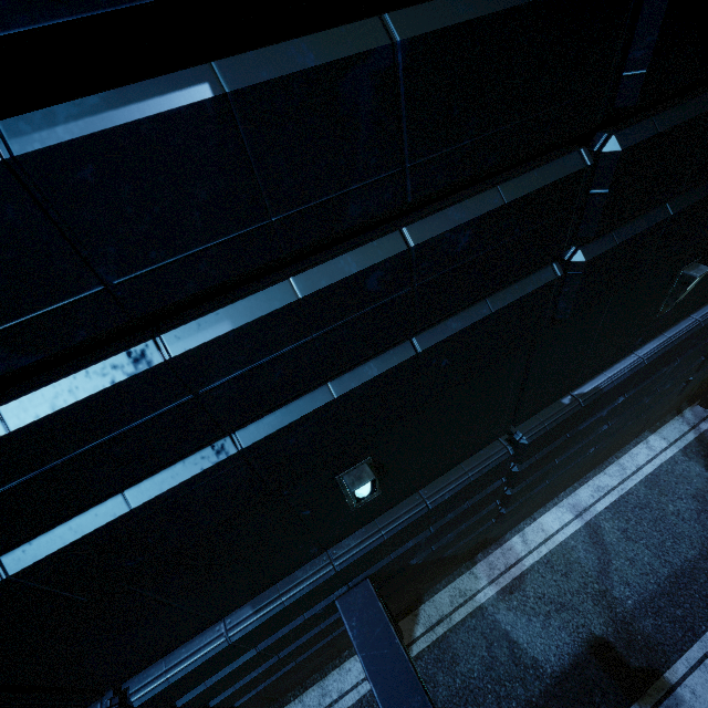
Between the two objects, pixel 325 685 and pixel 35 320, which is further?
pixel 325 685

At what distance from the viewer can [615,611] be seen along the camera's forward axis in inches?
327

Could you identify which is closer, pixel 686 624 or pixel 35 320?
pixel 35 320

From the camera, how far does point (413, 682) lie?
14.6 feet

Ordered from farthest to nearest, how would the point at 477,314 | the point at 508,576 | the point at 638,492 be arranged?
the point at 638,492 > the point at 508,576 > the point at 477,314

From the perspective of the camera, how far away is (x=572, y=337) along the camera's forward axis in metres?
4.52

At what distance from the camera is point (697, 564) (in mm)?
8617

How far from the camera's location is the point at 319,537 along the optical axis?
4.31 meters

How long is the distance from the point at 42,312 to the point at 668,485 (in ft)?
45.1

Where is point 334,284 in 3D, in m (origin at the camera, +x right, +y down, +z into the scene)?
(-0.11, -0.40, 2.04)

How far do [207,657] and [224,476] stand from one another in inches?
134

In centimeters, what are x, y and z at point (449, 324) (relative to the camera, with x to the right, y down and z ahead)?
(78, -24, 287)

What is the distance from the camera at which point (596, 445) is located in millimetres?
8000

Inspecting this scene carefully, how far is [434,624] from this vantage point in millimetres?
8727

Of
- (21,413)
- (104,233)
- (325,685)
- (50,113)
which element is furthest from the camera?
(325,685)

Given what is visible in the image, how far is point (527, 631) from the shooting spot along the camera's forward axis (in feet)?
27.3

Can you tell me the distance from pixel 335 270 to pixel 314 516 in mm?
3008

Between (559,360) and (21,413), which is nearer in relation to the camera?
(21,413)

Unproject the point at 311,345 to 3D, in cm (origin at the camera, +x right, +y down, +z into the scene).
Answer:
(-27, -5, 222)

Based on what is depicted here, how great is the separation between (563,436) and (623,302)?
274cm

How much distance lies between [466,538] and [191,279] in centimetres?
729

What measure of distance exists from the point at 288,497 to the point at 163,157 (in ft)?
9.96

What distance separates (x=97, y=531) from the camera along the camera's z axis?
2.26 metres
